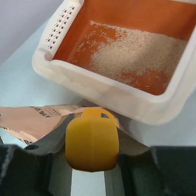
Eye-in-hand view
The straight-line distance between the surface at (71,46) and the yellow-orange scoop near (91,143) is 47.9 cm.
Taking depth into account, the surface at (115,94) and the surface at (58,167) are 24.9 cm apart.
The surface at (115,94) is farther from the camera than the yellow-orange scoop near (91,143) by 23.1 cm.
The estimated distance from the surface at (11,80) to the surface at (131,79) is 43.5 cm.
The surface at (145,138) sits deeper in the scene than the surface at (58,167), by 33.4 cm.
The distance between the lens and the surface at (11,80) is 57.5 cm.
